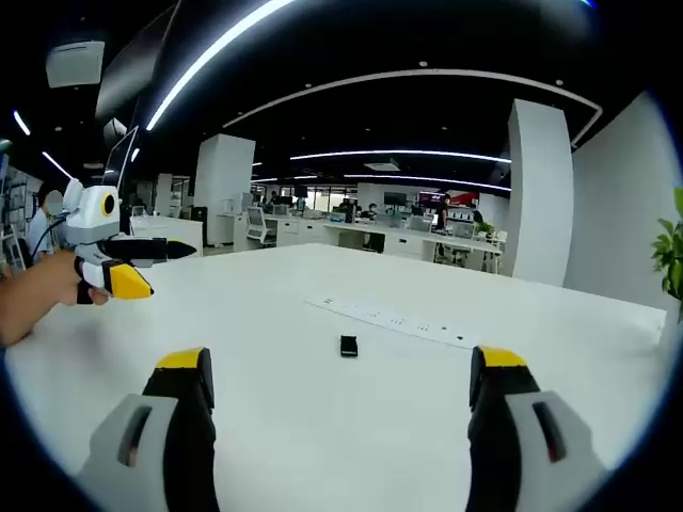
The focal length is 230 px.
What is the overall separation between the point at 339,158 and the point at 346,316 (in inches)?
202.32

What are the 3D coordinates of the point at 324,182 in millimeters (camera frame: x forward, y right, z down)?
(5076, -369, -1706)

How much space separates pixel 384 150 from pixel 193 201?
471.9 centimetres

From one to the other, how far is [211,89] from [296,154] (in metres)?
2.92

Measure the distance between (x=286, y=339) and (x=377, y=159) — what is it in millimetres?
5308

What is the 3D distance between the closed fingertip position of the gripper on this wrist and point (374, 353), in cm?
17.3

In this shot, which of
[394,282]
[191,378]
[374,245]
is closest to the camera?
[191,378]

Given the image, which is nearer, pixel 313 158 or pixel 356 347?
pixel 356 347

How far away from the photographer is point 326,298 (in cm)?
43.6

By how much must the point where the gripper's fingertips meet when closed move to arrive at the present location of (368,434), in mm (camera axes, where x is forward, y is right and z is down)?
(14, 12, 95)

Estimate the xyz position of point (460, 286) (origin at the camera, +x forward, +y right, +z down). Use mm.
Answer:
(613, 367, 95)

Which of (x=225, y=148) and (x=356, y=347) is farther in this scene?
(x=225, y=148)

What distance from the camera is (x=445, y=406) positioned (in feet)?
0.56

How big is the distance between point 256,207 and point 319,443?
3842 millimetres

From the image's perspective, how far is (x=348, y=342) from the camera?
0.931 ft

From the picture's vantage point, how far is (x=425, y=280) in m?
0.66

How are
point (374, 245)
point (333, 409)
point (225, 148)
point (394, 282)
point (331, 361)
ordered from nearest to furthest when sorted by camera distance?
point (333, 409), point (331, 361), point (394, 282), point (374, 245), point (225, 148)

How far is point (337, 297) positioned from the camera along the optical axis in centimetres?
44.1

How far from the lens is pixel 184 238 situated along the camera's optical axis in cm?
177.0

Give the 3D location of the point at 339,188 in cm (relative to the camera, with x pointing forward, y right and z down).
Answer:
(503.5, -1.8, -155.7)

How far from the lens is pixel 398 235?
8.001 feet

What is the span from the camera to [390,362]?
10.21 inches

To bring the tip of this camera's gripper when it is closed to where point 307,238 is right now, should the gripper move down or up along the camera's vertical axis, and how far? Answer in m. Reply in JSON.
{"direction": "up", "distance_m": 0.292}

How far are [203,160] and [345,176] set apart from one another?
3.50 metres

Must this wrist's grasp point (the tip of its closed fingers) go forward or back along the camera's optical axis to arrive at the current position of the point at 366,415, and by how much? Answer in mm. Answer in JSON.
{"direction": "forward", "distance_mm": 38}

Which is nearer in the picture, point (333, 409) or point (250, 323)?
point (333, 409)

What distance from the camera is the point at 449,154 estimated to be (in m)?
3.94
